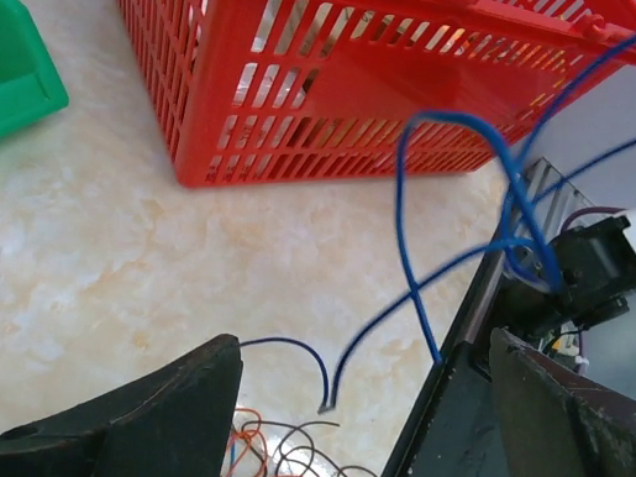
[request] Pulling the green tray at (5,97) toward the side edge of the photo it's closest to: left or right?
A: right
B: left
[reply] B: left
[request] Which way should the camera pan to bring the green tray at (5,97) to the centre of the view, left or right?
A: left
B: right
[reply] A: left
